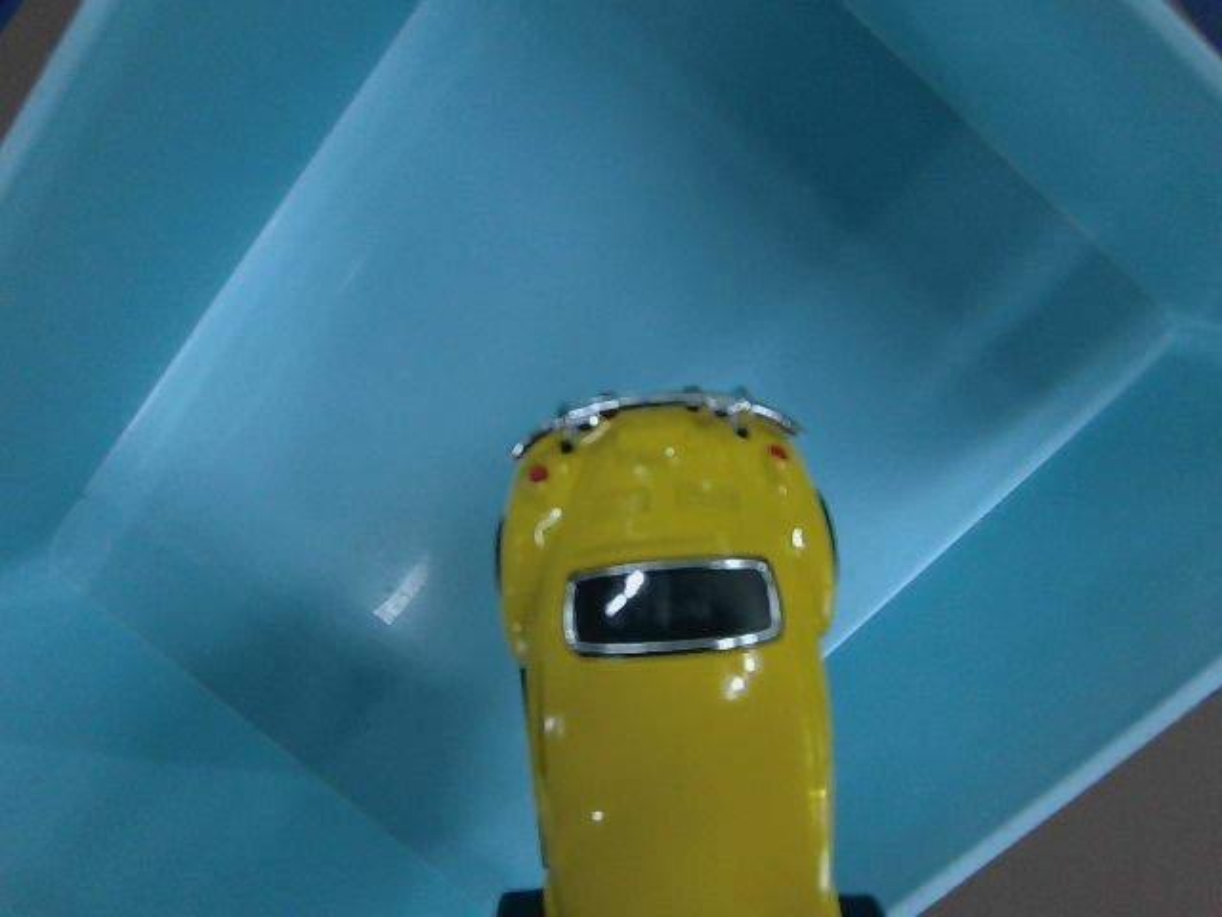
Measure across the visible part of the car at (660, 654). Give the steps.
Real size ~ 4.1 cm
Edges: (515, 655), (820, 653)
Apparent size = sqrt((820 - 515)**2 + (655 - 653)**2) = 305 px
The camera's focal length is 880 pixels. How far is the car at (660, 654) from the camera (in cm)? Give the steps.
Depth = focal length * real size / apparent size = 880 * 4.1 / 305 = 11.8 cm
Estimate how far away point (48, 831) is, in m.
0.245
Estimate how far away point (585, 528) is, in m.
0.115
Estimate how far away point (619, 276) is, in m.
0.258
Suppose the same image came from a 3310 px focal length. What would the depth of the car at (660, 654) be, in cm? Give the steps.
Depth = focal length * real size / apparent size = 3310 * 4.1 / 305 = 44.5 cm
